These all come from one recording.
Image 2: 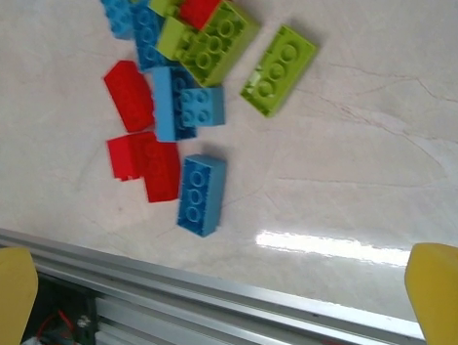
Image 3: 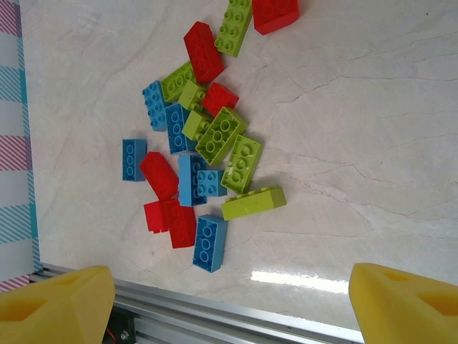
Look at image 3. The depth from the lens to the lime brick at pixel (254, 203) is 293 millimeters.
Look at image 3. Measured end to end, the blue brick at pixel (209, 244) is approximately 68 millimeters.
